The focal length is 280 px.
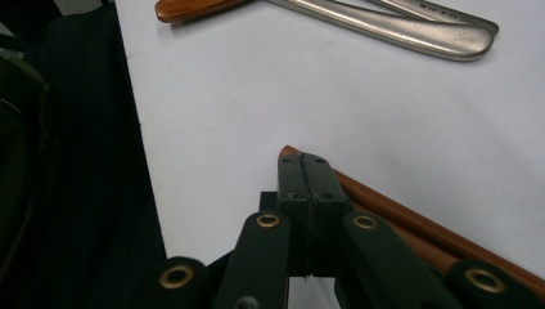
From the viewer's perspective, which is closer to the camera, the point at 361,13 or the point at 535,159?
the point at 535,159

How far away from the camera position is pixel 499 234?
98 mm

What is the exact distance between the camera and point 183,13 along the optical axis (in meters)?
0.157

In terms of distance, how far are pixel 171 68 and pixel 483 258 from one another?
159 millimetres

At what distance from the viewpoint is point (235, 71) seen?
5.77 inches

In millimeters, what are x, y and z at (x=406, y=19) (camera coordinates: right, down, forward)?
(67, -67, 139)

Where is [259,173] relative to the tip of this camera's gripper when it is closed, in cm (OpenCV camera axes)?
(-1.5, 0.1, 0.7)

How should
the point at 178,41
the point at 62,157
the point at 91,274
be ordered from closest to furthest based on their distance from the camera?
the point at 178,41, the point at 91,274, the point at 62,157

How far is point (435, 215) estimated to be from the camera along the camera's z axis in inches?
4.06

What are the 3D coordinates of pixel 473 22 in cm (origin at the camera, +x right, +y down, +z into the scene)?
(9.8, -6.4, 13.5)

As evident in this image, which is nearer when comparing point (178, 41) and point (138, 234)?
point (178, 41)

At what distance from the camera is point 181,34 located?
16.5 cm

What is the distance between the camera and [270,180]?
0.116m

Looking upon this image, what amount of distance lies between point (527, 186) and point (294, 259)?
9.5 cm

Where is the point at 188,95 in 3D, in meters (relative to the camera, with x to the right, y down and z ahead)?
(-0.043, -0.030, 0.144)

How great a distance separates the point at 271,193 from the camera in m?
0.086

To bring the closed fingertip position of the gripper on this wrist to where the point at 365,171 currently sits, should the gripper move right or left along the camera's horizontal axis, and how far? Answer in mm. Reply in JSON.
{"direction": "right", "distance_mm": 29}

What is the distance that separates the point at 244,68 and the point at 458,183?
11.0cm

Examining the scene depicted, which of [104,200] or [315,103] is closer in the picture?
[315,103]

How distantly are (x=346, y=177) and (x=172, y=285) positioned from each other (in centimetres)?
7.8

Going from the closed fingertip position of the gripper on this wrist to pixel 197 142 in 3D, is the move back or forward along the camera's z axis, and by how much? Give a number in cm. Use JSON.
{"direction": "forward", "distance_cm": 1.9}

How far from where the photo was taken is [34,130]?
0.200 meters

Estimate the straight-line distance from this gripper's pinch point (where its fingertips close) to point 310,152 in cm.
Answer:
1.4

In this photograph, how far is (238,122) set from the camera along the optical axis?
0.133 metres

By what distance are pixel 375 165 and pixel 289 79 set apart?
0.195 feet

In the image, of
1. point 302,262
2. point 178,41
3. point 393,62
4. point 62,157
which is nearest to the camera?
point 302,262
